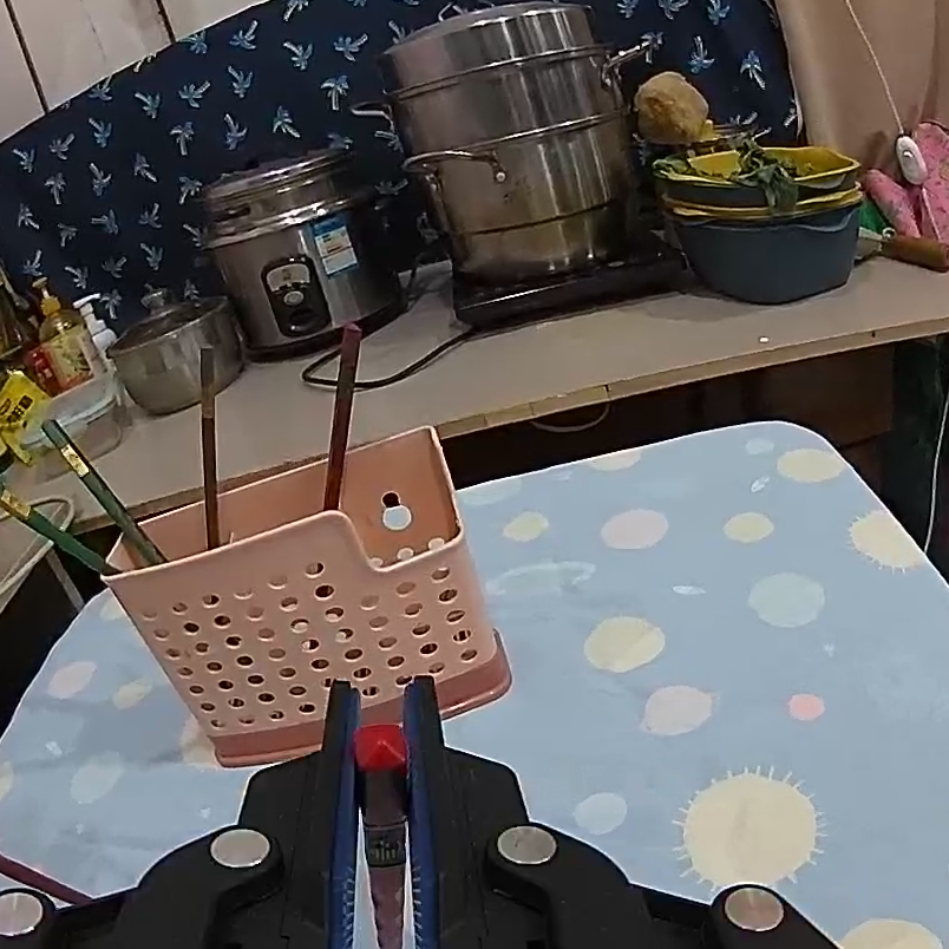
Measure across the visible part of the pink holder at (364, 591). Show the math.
Real size ~ 17.9 cm
Opposite edges: (158, 658), (471, 560)
Size in pixels = sqrt((471 - 158)**2 + (658 - 560)**2) = 328 px
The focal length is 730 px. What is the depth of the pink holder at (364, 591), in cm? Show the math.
Depth = focal length * real size / size in pixels = 730 * 17.9 / 328 = 39.8 cm
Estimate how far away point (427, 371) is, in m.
0.80
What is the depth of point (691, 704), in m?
0.35
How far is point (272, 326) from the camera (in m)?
0.96
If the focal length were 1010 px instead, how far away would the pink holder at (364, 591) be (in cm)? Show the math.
Depth = focal length * real size / size in pixels = 1010 * 17.9 / 328 = 55.1 cm
